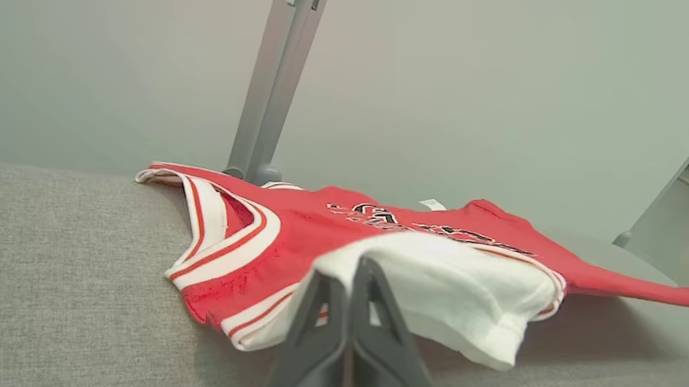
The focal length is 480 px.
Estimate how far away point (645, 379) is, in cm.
35.1
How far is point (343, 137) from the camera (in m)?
0.734
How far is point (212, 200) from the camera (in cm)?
31.7
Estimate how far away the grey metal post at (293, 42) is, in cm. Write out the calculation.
Actual size ≈ 6.5 cm
Edges: (263, 32), (310, 48)
Apparent size = sqrt((310 - 263)^2 + (48 - 32)^2) = 50 px
Depth = focal length * actual size / apparent size = 480 * 6.5 / 50 = 62.4 cm
